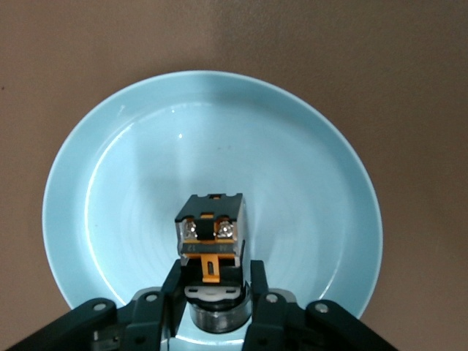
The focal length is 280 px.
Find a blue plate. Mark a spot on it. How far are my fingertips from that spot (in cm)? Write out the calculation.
Where the fingertips would meet: pixel (218, 285), depth ≈ 16.4 cm
Blue plate: pixel (178, 135), depth ≈ 15.6 cm
Ahead = object depth - fingertip depth = 15.6 - 16.4 = -0.8 cm
Right of the fingertips ≈ -2.2 cm
Down from the fingertips ≈ -8.6 cm
Total distance = sqrt(ahead^2 + right^2 + down^2) = sqrt((-0.8)^2 + (-2.2)^2 + (-8.6)^2) = 8.9 cm
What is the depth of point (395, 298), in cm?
17.3
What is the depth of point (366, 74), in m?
0.145
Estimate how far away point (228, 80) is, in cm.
13.6
